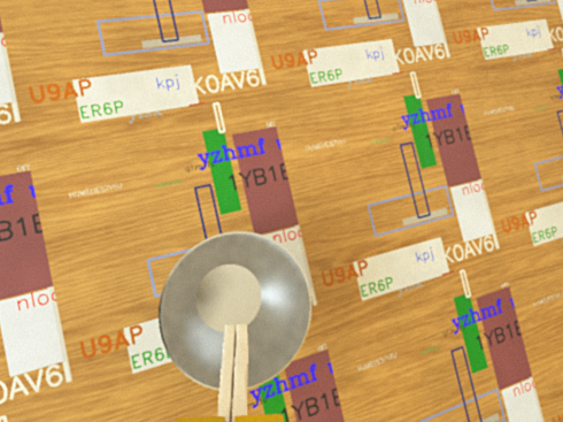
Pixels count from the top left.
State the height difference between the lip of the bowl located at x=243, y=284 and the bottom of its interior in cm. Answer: 4.0
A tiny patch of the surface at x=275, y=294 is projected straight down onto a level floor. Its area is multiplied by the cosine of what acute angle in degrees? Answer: 50
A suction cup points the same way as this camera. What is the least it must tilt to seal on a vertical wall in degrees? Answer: 74
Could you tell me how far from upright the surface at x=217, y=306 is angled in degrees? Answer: 90
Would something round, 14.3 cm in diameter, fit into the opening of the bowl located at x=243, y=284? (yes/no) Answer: no
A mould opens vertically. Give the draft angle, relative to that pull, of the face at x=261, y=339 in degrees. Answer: 38
